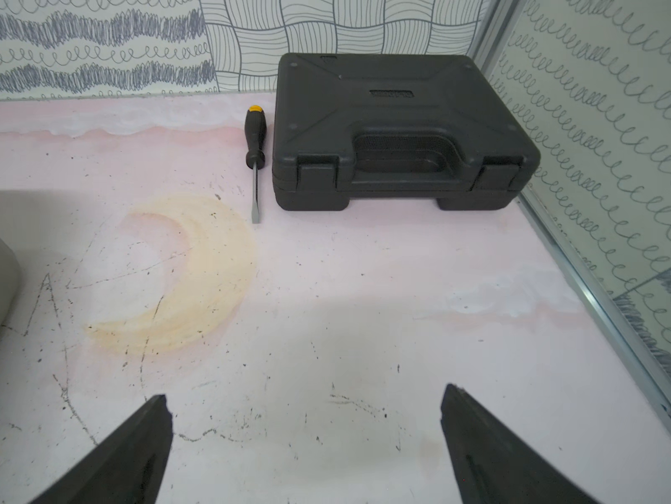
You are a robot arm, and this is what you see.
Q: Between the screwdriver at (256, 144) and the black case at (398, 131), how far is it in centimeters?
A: 14.8 cm
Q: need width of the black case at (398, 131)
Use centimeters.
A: 22.2 cm
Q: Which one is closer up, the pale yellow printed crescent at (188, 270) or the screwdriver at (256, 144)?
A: The pale yellow printed crescent
